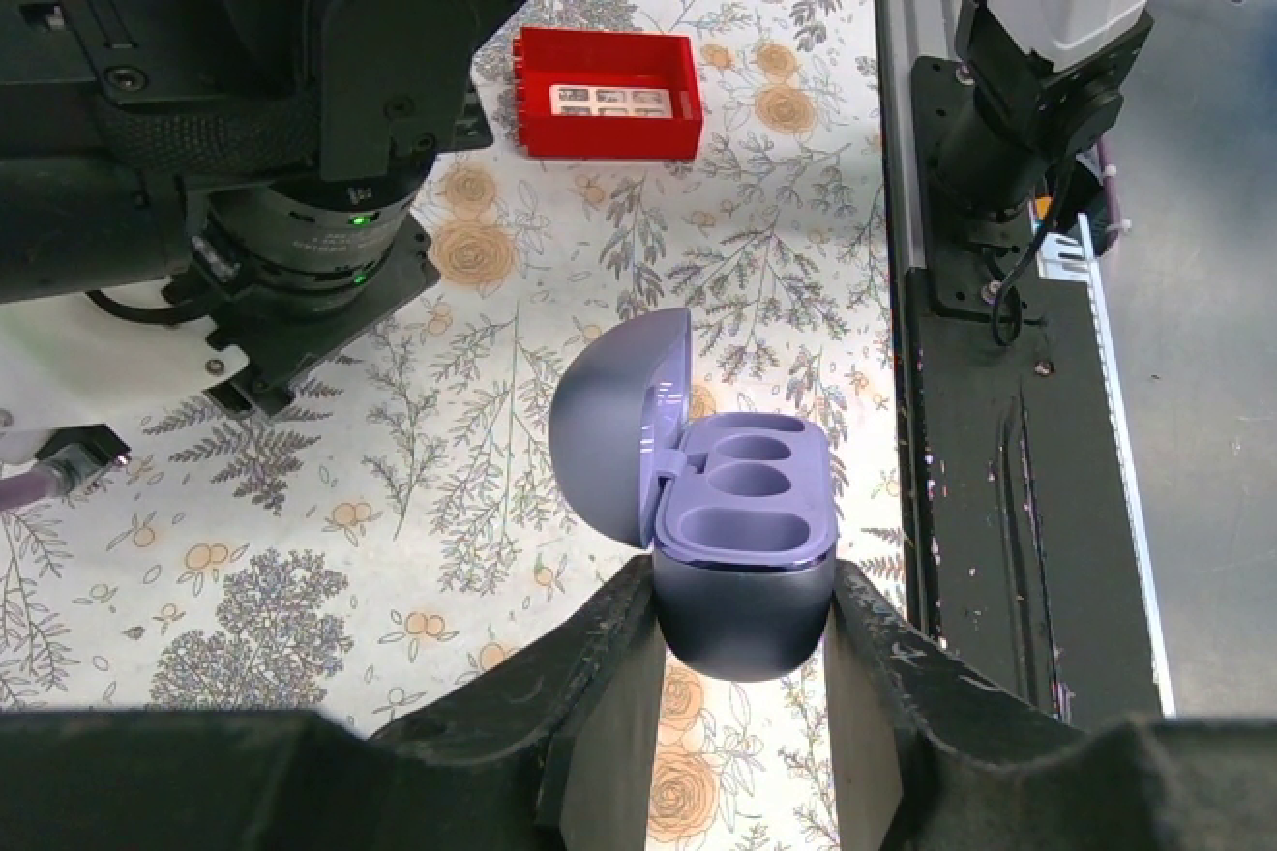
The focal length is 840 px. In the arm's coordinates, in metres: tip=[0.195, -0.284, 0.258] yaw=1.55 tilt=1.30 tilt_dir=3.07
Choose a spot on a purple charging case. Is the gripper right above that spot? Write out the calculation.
Purple charging case: at (707, 492)
Spot straight below the gripper: (742, 577)
Offset right in the image ≈ -0.010 m
Offset up in the image ≈ 0.005 m
Image right, in the arm's axes = (cos(yaw), sin(yaw)) = (cos(1.55), sin(1.55)) = (0.021, 1.000)
Image up, in the arm's axes = (-sin(yaw), cos(yaw)) = (-1.000, 0.021)
Move = offset right * image right + offset up * image up = -0.010 * (0.021, 1.000) + 0.005 * (-1.000, 0.021) = (-0.005, -0.010) m
Target = tip + move = (0.195, -0.284) + (-0.005, -0.010) = (0.190, -0.294) m
Distance to move = sqrt((-0.005)^2 + (-0.010)^2) = 0.011 m
Lined up (within 0.02 m)? 0.011 < 0.02, so yes
